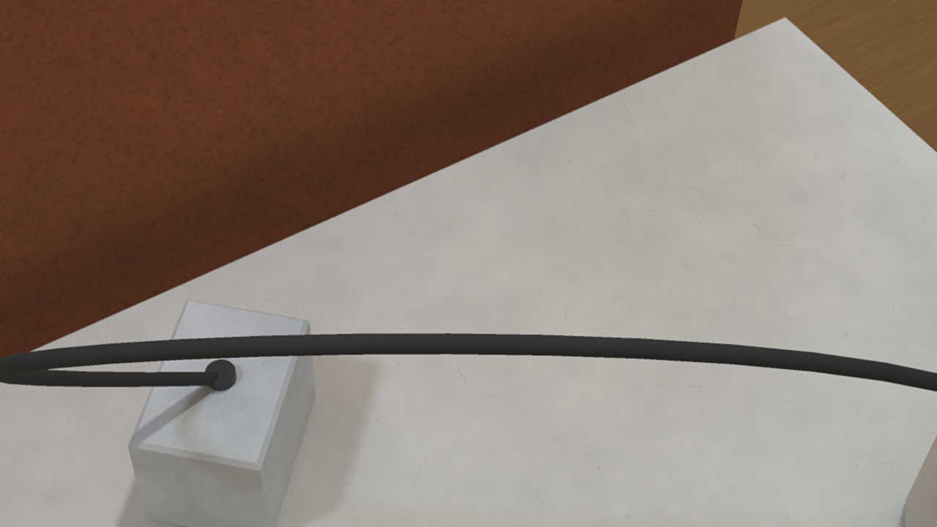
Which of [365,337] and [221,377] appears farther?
[221,377]

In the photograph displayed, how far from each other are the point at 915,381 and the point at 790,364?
5.1 centimetres

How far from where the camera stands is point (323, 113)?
2.642ft

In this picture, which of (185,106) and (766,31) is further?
(766,31)

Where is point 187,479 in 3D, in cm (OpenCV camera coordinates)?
(-11.7, 9.0, 64.1)

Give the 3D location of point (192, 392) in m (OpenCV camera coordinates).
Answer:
(-0.116, 0.054, 0.645)

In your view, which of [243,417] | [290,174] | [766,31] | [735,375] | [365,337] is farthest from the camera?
[766,31]

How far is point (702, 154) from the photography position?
82.9cm

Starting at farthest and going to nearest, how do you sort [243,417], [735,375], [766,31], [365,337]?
[766,31] → [735,375] → [243,417] → [365,337]

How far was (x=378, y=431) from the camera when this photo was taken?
27.93 inches

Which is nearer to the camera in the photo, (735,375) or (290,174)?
(735,375)

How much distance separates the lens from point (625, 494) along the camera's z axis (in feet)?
2.27

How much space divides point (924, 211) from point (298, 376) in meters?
0.35

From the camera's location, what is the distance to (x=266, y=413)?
2.099 ft

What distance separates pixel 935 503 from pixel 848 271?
0.17 meters

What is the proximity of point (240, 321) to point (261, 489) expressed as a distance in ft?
0.25

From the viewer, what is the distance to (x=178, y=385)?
0.62m

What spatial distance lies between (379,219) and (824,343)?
23.1 centimetres

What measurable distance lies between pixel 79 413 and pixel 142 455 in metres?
0.09

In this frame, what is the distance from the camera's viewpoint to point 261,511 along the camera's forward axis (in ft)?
2.13

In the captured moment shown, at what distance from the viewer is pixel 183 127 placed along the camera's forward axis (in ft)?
2.48

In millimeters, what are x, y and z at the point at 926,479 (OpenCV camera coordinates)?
(195, 92, 657)

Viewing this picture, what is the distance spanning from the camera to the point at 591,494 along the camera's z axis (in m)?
0.69
